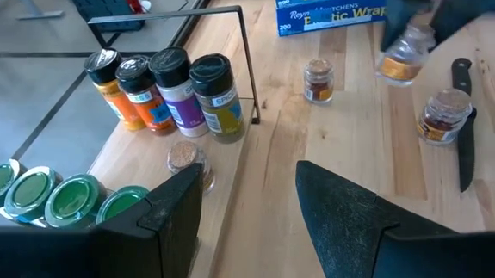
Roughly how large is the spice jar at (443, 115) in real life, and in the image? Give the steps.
Physical size ~ 6.6 cm
Edge pixels: (427, 142), (459, 90)
Apparent size = sqrt((459 - 427)**2 + (142 - 90)**2) = 61 px
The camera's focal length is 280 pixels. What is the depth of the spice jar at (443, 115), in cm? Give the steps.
Depth = focal length * physical size / apparent size = 280 * 6.6 / 61 = 30.3 cm
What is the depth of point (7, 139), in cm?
184.1
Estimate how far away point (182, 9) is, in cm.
243.1
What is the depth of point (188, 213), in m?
0.079
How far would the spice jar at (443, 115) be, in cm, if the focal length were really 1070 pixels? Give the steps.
Depth = focal length * physical size / apparent size = 1070 * 6.6 / 61 = 115.8 cm
